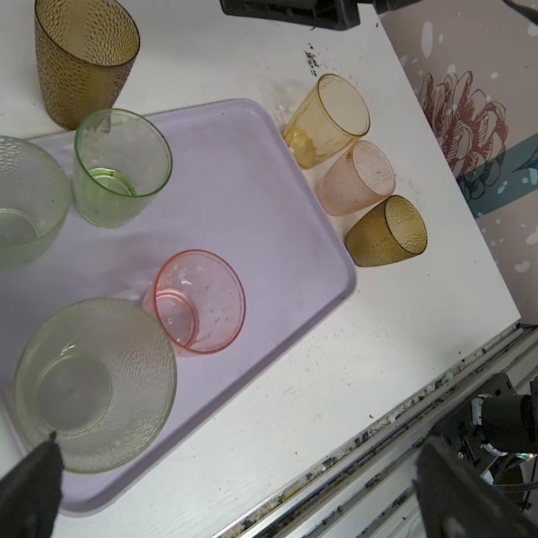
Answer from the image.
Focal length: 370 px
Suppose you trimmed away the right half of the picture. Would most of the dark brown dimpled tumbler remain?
Yes.
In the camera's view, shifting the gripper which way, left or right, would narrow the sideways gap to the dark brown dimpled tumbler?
Left.
